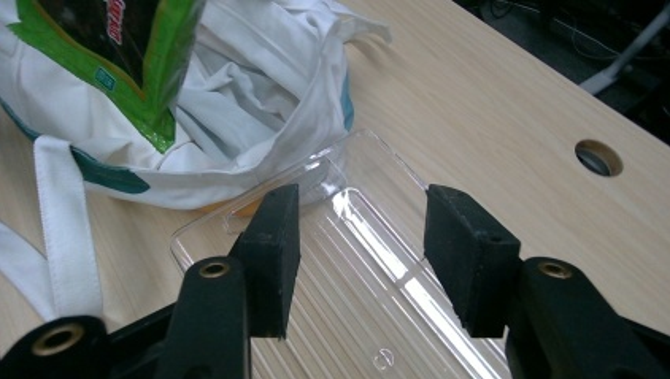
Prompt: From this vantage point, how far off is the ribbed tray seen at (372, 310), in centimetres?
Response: About 26.0cm.

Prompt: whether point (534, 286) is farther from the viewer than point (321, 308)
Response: Nope.

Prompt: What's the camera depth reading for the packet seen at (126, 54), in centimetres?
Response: It's 15.9cm away.

